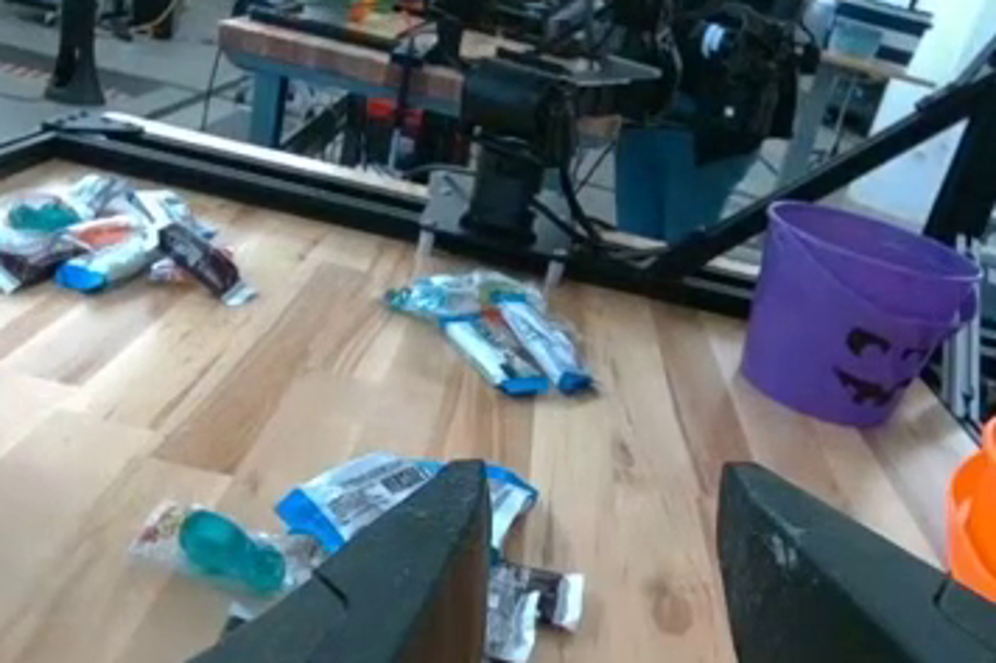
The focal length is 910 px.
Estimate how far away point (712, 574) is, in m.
0.418
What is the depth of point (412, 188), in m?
0.855
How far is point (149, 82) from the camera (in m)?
4.454
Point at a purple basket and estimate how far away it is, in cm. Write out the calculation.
Pixel: (865, 286)
Endpoints: (756, 294), (937, 343)
Size in the image = √((937 - 756)² + (343 - 294)²) = 188 px
Physical size ≈ 12.2 cm
Depth = focal length · physical size / size in the image = 910 · 12.2 / 188 = 59.1 cm
